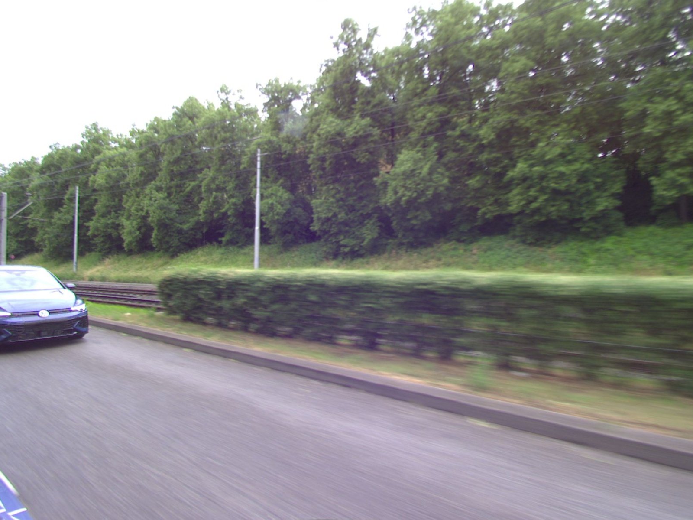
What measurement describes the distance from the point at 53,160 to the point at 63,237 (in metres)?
12.0

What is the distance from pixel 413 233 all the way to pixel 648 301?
1002 inches

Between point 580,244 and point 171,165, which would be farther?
point 171,165

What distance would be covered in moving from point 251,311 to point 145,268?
3949 cm

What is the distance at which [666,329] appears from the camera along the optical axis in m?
4.96

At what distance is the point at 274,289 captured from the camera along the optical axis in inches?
314

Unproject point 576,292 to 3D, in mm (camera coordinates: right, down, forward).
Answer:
(2583, 360, 5011)

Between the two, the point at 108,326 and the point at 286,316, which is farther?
the point at 108,326

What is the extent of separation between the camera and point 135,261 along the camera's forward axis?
45.4m

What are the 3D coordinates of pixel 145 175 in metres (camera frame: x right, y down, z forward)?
(-23.79, -9.68, 49.98)

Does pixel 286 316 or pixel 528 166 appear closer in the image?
pixel 286 316

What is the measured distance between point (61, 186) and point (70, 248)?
31.6 feet

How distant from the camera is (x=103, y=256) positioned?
5097cm

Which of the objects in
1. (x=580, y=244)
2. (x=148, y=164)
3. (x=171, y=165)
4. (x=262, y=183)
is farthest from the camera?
(x=148, y=164)

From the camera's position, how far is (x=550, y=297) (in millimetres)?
5271

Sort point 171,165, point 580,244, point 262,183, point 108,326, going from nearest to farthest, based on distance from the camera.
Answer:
point 108,326, point 580,244, point 262,183, point 171,165

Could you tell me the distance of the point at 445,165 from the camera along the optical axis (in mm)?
28513

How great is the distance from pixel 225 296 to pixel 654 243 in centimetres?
2290

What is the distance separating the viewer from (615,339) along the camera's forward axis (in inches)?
193

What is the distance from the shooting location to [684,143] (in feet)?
71.8

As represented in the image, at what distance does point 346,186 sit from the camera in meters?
33.0

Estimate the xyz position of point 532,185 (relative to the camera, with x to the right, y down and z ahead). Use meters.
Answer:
(10.56, -4.15, 25.26)

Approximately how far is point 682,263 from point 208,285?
867 inches
